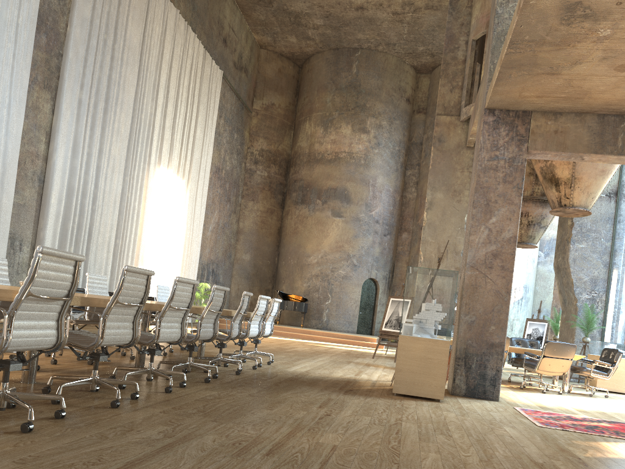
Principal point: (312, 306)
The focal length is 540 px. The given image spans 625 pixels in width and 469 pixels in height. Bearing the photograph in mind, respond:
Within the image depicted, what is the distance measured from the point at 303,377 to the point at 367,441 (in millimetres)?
3388

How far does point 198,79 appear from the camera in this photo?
54.0ft

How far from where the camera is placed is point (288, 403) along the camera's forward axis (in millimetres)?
4877

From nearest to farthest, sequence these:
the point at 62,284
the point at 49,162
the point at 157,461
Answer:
1. the point at 157,461
2. the point at 62,284
3. the point at 49,162

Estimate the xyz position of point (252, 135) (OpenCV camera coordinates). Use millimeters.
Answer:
(-2484, -7069, 22159)

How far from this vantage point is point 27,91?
9636 millimetres

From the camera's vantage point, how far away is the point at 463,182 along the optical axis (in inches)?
551

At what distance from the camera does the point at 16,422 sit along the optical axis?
312 cm

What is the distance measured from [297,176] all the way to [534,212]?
10123 millimetres

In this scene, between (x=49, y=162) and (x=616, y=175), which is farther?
(x=616, y=175)

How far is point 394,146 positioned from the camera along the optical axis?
2173 centimetres

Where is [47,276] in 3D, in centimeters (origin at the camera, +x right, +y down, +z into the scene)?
(-150, -17, 305)

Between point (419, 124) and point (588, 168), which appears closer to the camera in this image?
point (588, 168)

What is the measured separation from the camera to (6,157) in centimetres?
929

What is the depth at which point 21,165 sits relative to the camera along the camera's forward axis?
9.90 m

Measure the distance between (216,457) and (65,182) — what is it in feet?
31.9

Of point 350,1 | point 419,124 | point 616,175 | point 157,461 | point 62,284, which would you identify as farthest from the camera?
point 419,124

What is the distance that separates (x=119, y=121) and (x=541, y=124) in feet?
31.2

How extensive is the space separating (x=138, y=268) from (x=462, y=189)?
1164cm

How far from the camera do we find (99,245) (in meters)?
12.3

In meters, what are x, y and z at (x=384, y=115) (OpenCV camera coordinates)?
(2.88, -7.63, 21.39)

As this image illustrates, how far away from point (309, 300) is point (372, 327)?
283 cm

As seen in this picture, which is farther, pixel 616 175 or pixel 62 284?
pixel 616 175
